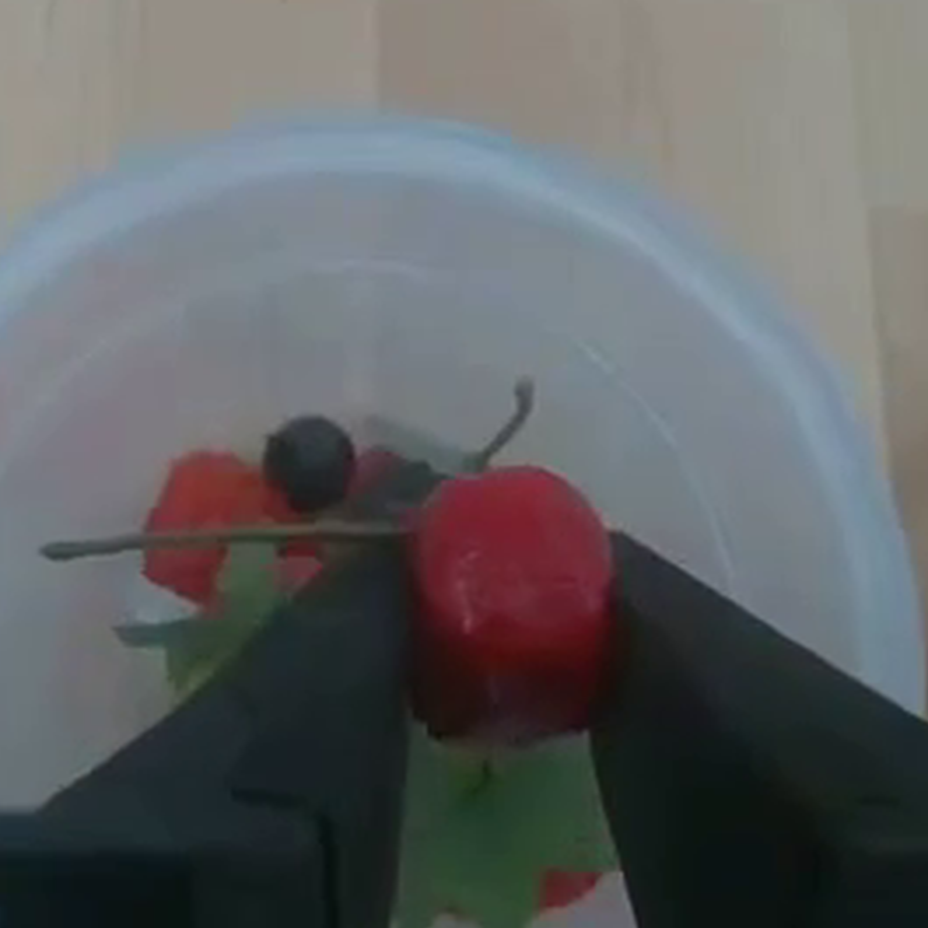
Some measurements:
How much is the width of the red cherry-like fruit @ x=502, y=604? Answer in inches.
0.6
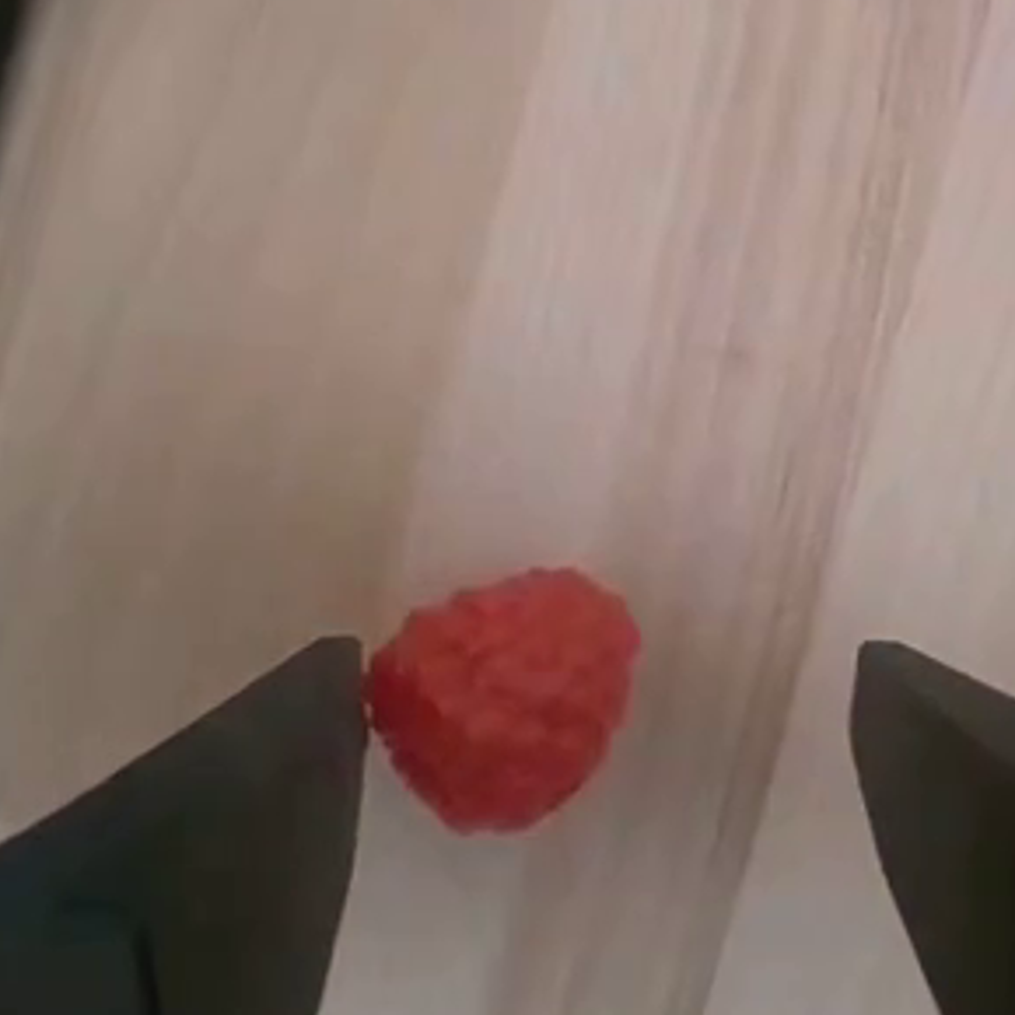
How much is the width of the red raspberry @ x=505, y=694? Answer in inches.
1.1
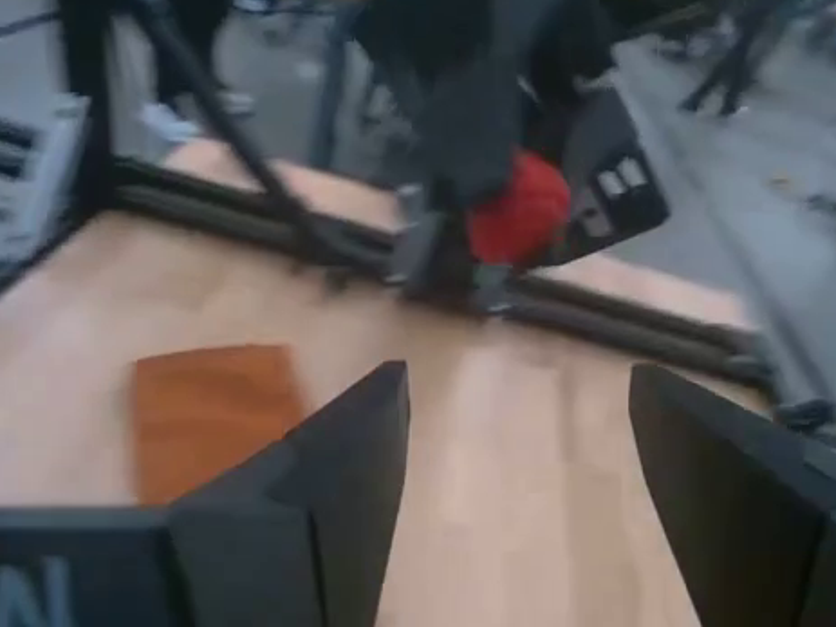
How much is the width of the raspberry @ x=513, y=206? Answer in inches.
0.7
